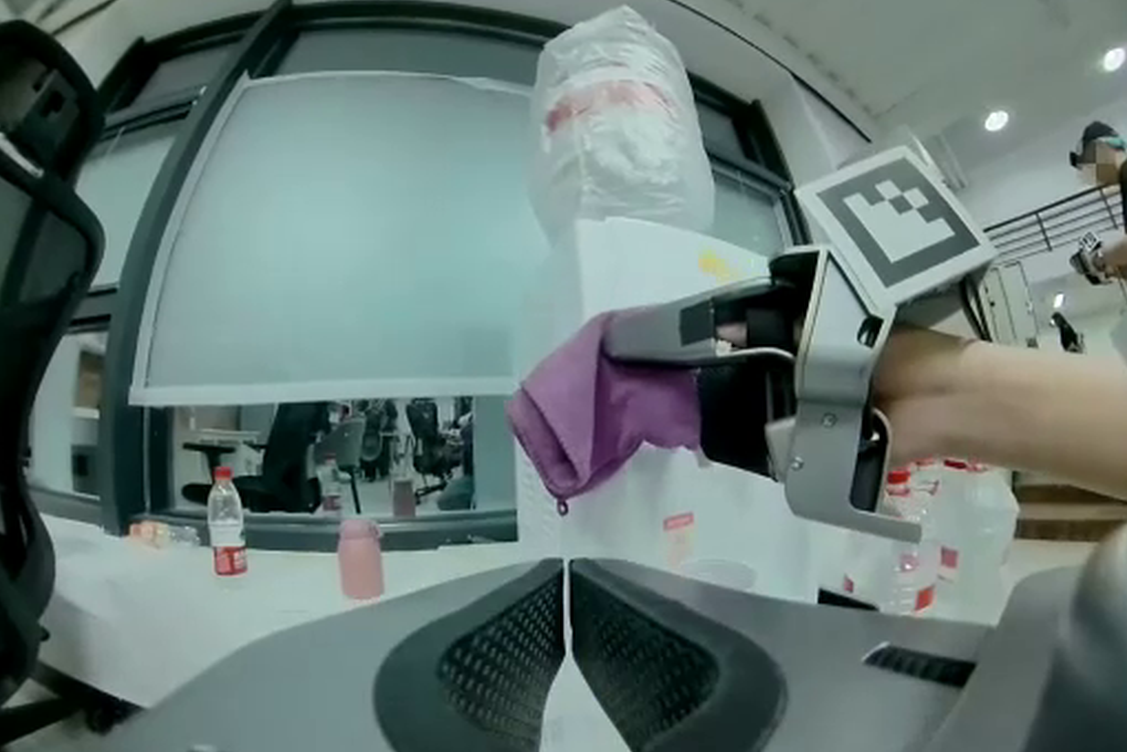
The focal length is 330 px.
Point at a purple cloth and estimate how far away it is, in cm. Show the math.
Pixel: (584, 414)
Edges: (576, 334), (626, 462)
Size in the image = √((626 − 576)² + (462 − 334)²) = 137 px
True size ≈ 8.3 cm
Depth = focal length × true size / size in the image = 330 × 8.3 / 137 = 20.0 cm
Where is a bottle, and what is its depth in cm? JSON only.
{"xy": [359, 551], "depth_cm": 47.8}
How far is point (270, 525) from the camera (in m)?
0.632
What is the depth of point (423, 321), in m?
0.851
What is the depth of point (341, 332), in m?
0.777
